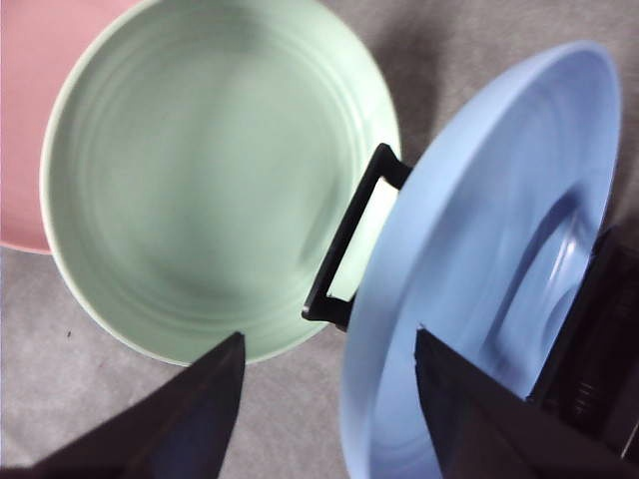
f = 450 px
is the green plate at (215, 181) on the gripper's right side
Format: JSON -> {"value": false}
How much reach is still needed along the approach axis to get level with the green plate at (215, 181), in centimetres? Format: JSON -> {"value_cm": 14.2}
